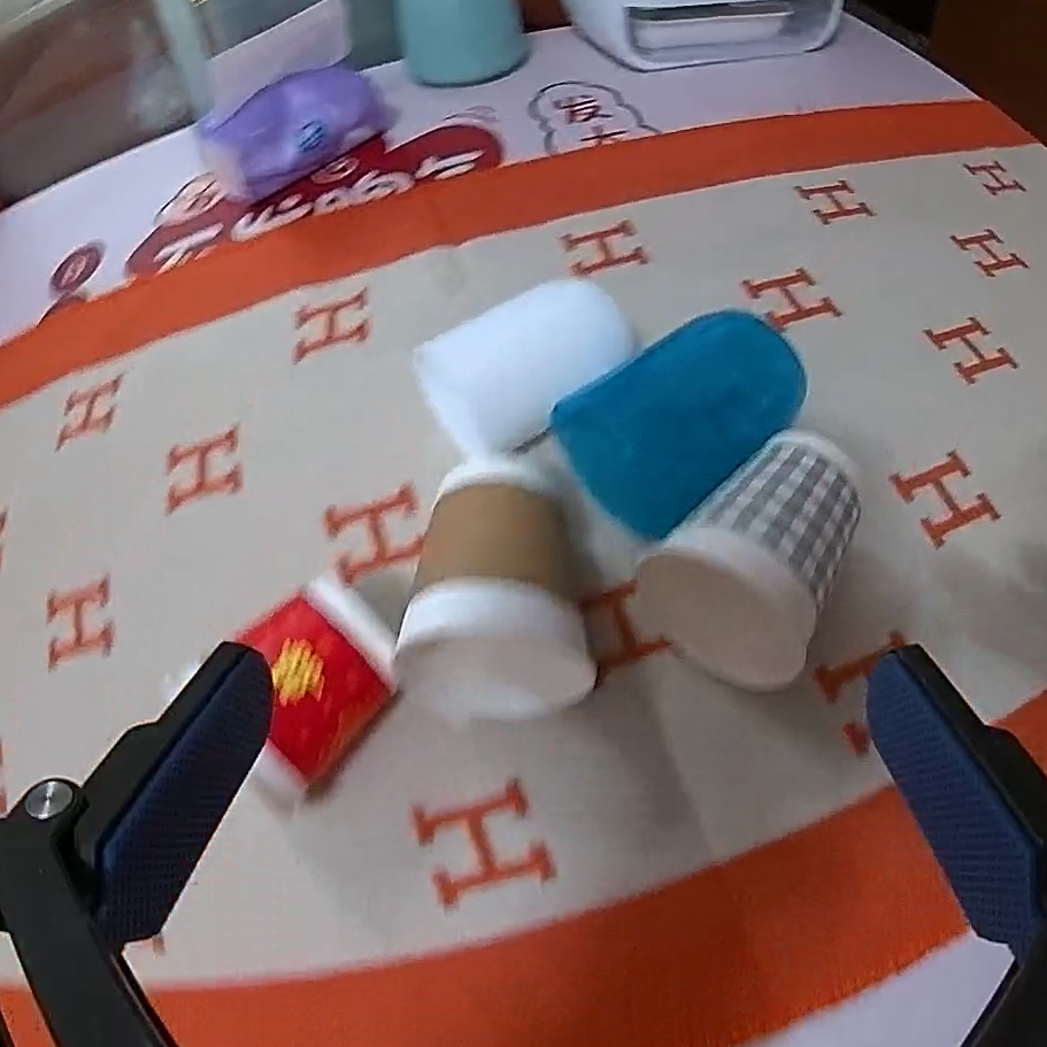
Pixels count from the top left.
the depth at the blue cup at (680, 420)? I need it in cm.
27.9 cm.

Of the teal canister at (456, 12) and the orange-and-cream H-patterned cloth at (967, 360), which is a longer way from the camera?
The teal canister.

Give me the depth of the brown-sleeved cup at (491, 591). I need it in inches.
9.1 in.

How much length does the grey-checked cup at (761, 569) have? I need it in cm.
10.2 cm.

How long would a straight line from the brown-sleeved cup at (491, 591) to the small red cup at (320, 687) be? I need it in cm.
7.1 cm.

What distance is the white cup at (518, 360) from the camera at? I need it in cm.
30.6 cm.

